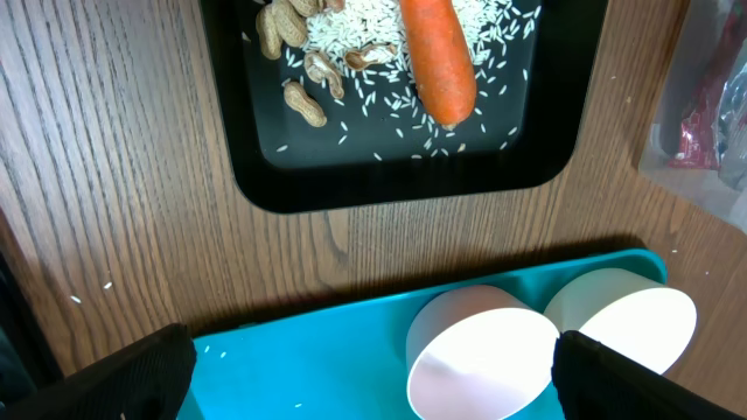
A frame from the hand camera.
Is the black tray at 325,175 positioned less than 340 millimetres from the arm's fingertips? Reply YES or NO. YES
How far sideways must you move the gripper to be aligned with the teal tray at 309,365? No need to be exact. 51 millimetres left
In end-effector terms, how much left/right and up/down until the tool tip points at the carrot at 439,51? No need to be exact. 32 millimetres right, 61 millimetres up
